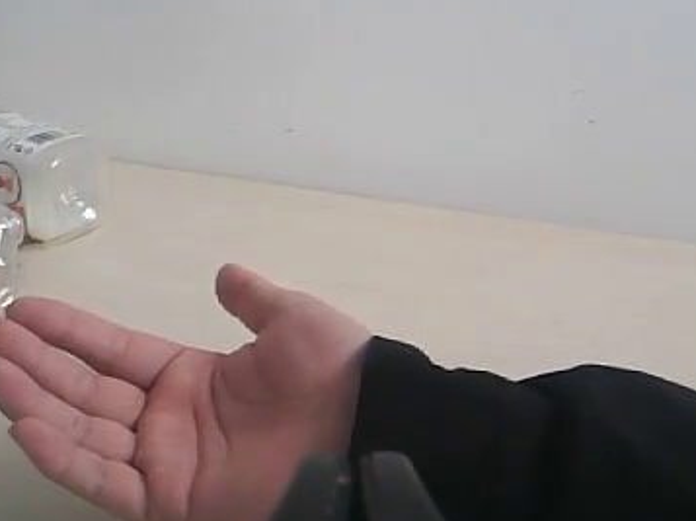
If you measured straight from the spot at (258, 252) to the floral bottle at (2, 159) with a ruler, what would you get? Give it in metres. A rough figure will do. 0.16 m
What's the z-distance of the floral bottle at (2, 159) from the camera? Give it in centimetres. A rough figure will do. 57 cm
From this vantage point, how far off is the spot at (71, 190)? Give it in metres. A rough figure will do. 0.60 m
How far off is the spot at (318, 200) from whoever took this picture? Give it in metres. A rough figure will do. 0.69 m
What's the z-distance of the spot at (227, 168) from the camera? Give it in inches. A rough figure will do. 29 in
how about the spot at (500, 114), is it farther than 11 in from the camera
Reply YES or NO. YES
